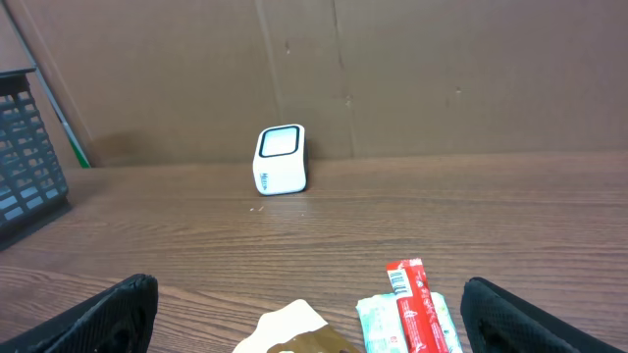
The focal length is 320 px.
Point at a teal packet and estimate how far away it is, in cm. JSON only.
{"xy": [380, 315], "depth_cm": 26.2}
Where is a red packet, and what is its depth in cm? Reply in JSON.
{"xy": [406, 271], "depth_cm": 28.5}
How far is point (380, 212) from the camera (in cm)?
45.1
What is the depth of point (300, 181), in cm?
53.8
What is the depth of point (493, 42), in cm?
47.7
